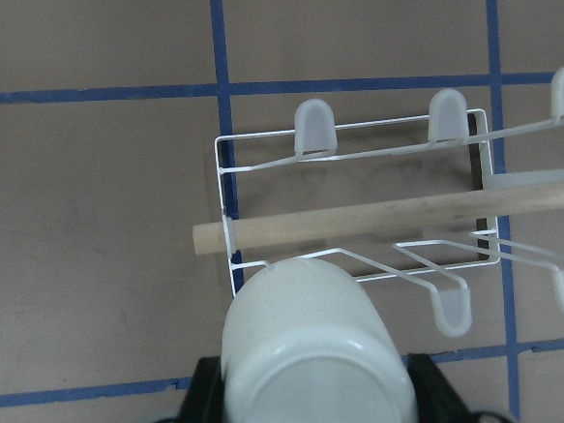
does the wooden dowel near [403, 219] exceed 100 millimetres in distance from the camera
Yep.
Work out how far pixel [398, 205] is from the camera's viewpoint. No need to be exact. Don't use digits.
Two hundred seven millimetres.
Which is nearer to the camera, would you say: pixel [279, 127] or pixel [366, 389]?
Pixel [366, 389].
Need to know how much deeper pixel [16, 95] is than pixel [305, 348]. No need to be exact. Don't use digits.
Two hundred nineteen millimetres.
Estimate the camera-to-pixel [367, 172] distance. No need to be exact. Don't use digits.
Three hundred eighty millimetres.
